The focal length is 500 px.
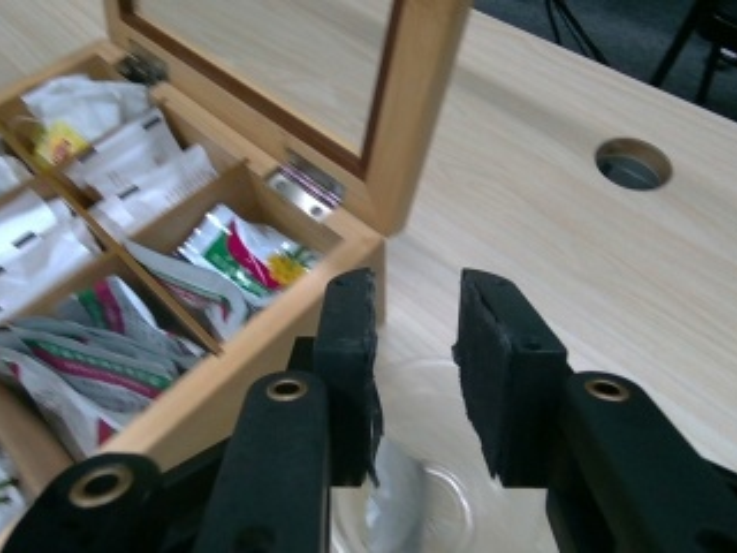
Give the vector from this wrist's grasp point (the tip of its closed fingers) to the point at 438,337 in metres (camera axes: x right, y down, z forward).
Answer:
(0.028, 0.026, 0.156)

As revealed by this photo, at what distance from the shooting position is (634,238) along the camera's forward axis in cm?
29.9

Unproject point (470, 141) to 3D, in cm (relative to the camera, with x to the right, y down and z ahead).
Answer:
(7.2, -9.4, 34.8)

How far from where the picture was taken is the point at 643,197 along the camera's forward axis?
317 mm

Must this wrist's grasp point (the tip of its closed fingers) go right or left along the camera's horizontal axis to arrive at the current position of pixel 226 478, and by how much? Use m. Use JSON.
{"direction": "left", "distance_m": 0.025}

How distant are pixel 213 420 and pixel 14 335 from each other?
0.258 feet

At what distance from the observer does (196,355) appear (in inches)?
7.17

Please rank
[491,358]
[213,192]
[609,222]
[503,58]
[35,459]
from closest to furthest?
1. [491,358]
2. [35,459]
3. [213,192]
4. [609,222]
5. [503,58]

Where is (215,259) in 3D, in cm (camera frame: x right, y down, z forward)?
(-7.0, -0.8, 22.8)

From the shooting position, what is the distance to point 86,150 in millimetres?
246

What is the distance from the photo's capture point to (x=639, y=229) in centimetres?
30.3

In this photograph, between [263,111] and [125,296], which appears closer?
[125,296]

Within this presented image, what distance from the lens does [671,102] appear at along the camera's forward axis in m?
0.365

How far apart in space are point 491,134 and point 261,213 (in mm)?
184

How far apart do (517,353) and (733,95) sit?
1594 millimetres

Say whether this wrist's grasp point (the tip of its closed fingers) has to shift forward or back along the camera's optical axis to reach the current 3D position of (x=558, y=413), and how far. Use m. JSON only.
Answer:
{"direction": "back", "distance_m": 0.039}

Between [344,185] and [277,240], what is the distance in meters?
0.042

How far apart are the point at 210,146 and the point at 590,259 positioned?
0.220m

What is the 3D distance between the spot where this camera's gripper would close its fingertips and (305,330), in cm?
10.0

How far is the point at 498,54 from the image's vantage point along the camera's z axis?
1.323ft

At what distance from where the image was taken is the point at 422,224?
31.0 cm

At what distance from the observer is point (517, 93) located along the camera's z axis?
37.5cm

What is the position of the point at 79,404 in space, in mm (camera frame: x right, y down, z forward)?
(-105, 46, 181)

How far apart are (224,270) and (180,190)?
0.058m

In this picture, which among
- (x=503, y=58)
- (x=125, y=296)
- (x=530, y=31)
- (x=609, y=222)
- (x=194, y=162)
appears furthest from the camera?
(x=530, y=31)

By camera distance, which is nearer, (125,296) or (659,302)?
(125,296)

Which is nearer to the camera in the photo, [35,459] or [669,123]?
[35,459]
